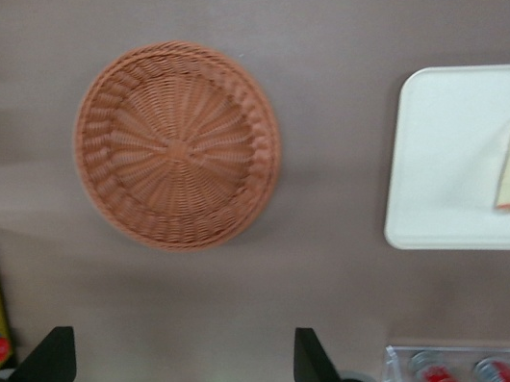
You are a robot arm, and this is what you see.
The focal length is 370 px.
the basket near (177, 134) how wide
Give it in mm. 288 mm.
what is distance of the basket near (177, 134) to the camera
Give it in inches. 21.8 in.
